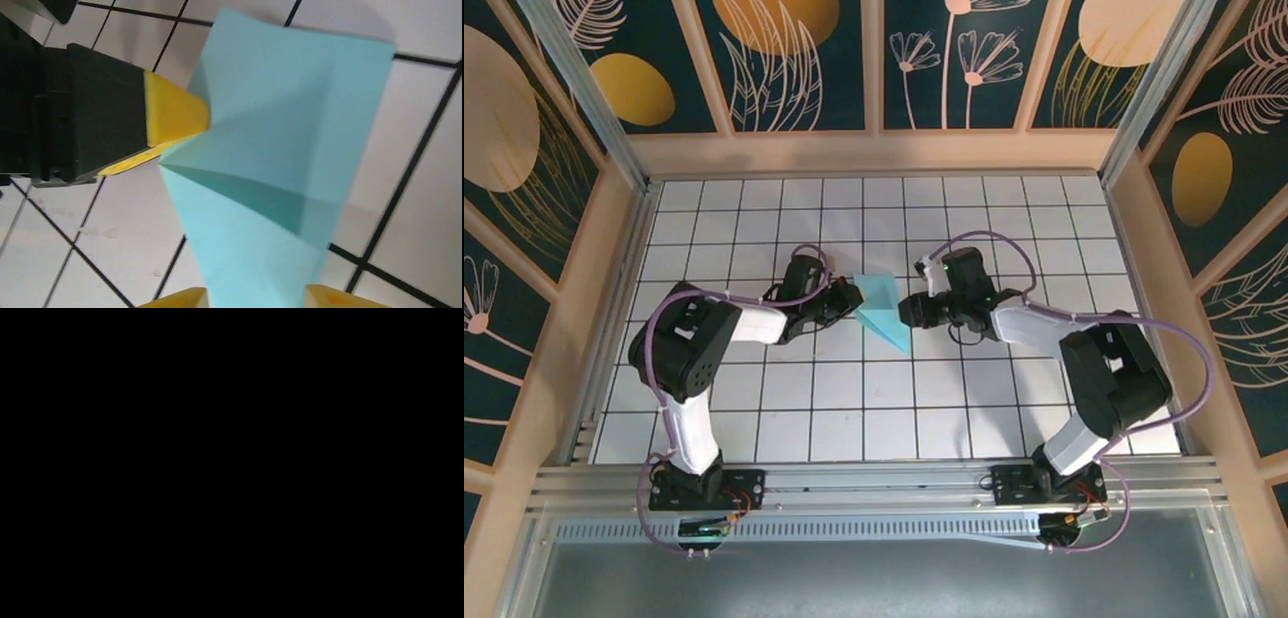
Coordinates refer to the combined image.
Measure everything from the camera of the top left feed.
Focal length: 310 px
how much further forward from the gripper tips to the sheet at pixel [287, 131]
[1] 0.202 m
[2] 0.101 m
2
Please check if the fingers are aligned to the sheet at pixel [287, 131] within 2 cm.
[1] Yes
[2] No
2
